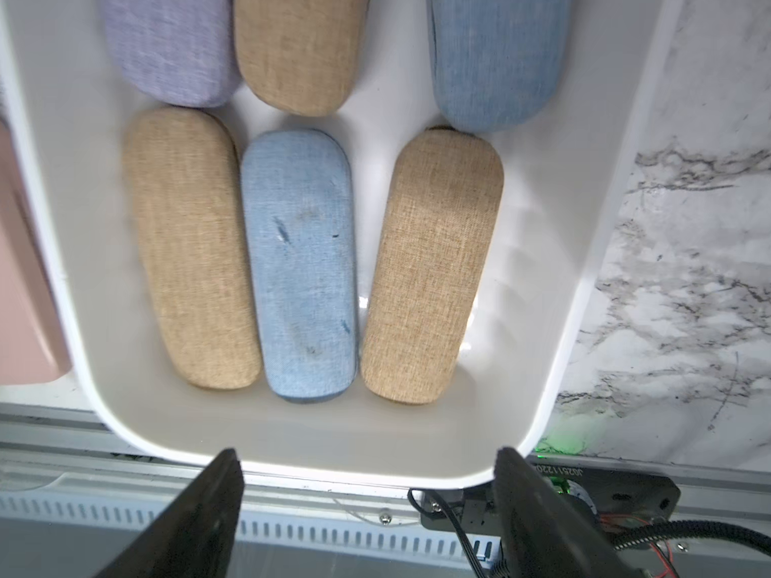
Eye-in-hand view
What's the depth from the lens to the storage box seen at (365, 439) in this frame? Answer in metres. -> 0.207 metres
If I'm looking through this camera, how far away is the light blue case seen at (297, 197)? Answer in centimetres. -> 18.4 centimetres
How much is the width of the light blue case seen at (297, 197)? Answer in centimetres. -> 6.0 centimetres
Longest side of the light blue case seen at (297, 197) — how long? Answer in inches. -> 6.0 inches
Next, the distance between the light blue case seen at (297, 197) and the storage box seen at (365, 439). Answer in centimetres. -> 13.9 centimetres
